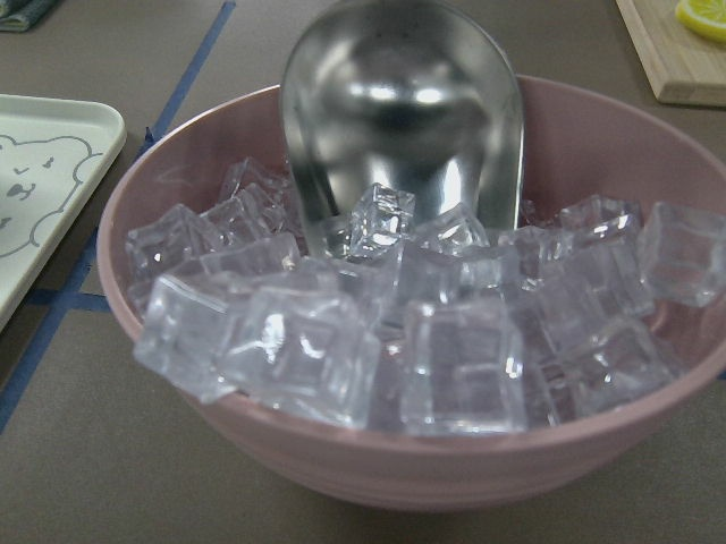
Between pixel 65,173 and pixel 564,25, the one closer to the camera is pixel 65,173.
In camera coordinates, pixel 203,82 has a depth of 38.6 centimeters.
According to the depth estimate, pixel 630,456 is 22.0 centimeters from the camera.
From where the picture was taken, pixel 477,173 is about 21.7 centimeters away.
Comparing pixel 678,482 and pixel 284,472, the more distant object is pixel 678,482.
